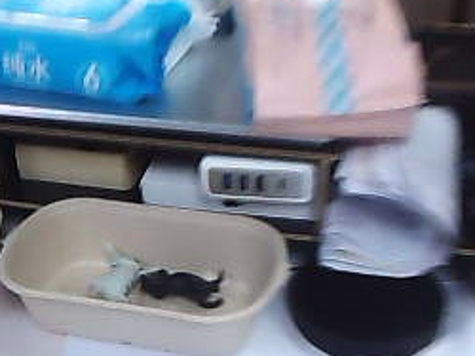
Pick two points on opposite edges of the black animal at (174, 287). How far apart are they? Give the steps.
Physical span ≈ 5.6 cm
Edge pixels: (139, 285), (218, 290)
Span in the image = √((218 − 139)² + (290 − 285)²) = 79 px
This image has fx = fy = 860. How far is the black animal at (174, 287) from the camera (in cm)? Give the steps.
Distance from the camera = focal length × physical span ÷ span in the image = 860 × 5.6 ÷ 79 = 61.0 cm
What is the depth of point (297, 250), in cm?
62.4
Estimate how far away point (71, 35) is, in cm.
60.1
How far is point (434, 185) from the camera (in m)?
0.533
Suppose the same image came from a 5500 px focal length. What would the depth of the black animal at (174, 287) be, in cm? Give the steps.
Distance from the camera = focal length × physical span ÷ span in the image = 5500 × 5.6 ÷ 79 = 389.9 cm
